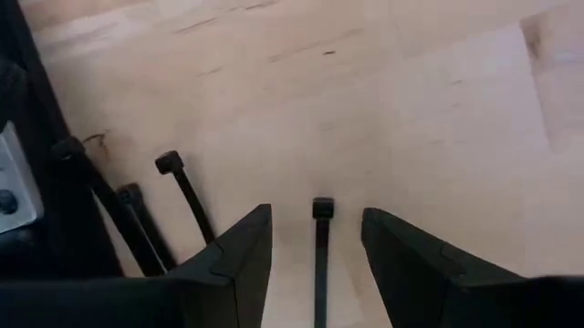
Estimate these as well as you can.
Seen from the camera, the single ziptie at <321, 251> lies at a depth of 4.1 inches.
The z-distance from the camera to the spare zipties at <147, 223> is 4.6 inches.
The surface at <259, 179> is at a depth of 4.2 inches.
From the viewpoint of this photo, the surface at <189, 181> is 4.3 inches away.
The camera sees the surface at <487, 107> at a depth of 3.5 inches.
